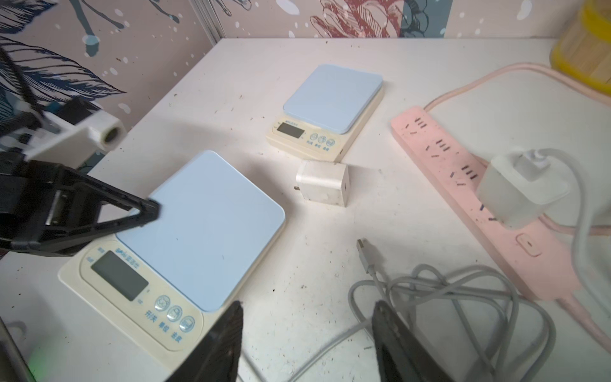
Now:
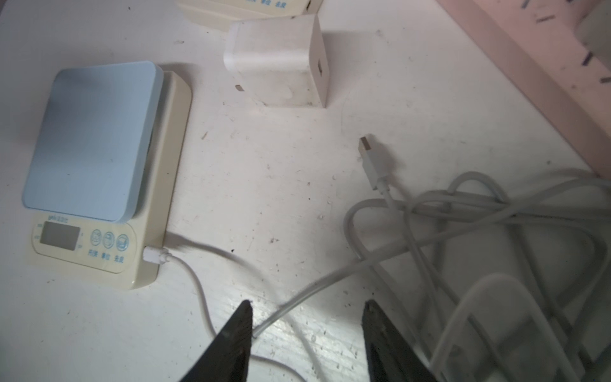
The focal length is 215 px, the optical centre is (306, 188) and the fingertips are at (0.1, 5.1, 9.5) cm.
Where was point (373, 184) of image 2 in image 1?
[366, 269]
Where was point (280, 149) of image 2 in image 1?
[315, 227]
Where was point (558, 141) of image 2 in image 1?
[480, 247]
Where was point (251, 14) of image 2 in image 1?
[310, 151]
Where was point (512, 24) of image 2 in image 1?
[446, 183]
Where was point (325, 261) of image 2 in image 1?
[337, 306]
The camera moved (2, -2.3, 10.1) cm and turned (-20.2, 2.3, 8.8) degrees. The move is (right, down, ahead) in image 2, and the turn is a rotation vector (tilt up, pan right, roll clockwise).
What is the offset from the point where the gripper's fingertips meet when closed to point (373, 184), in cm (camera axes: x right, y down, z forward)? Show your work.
In image 1: (366, 269)
Lens distortion: small, but non-square pixels can throw off triangulation
Estimated depth ≈ 14.2 cm
Right of the camera = (x − centre x) × depth ÷ focal length = (373 − 306) × 14.2 ÷ 215 = 4.4 cm
Down from the camera = (y − centre y) × depth ÷ focal length = (184 − 188) × 14.2 ÷ 215 = -0.3 cm
From the fingertips = (right, down, depth) − fingertips = (4.4, -0.3, 14.2) − (0.1, 5.1, 9.5) = (4.3, -5.4, 4.7) cm
Between the fingers? no
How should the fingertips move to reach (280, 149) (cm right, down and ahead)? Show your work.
In image 1: (315, 227)
Lens distortion: small
With the camera's turn undone = (315, 227) rotated by (20.2, -2.3, -8.8) degrees = (306, 150)
Disparity in x = 306 − 280 = 26 px
Pixels from centre = 306 − 306 = 0 px
Depth = (focal length × move right − pixels from centre × move ahead) ÷ disparity = (215 × 2 − 0 × 10.1) ÷ 26 = (430 − 0) ÷ 26 = 430 ÷ 26 = 16.5 cm
Right of the camera ≈ -2.0 cm
Down from the camera ≈ -2.8 cm
From the fingertips = (right, down, depth) − fingertips = (-2.0, -2.8, 16.5) − (0.1, 5.1, 9.5) = (-2.1, -7.9, 7.0) cm
Between the fingers? no
